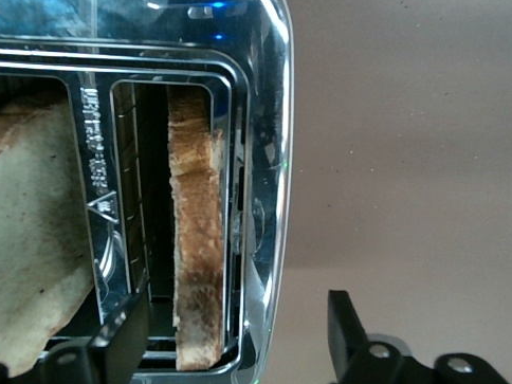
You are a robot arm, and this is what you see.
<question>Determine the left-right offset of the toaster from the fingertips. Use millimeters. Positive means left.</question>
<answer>+39</answer>
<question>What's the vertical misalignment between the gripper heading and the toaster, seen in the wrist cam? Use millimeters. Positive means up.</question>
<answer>+114</answer>
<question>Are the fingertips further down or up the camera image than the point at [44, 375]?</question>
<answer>up</answer>
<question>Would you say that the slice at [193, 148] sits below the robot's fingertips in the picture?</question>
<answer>no</answer>
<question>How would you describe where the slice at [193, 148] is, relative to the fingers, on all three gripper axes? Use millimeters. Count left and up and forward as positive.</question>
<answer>+15, +65, -10</answer>
